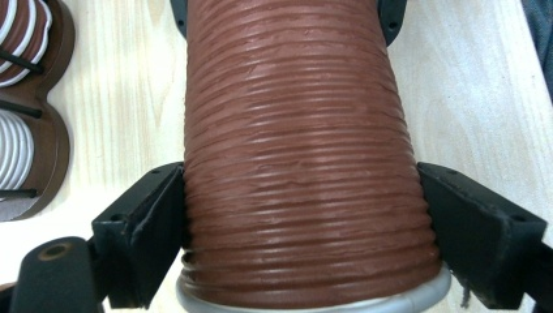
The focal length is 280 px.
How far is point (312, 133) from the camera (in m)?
0.07
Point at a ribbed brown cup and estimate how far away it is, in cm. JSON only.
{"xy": [312, 231], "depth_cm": 6.0}
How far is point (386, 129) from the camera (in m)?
0.07
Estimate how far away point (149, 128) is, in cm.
22.0
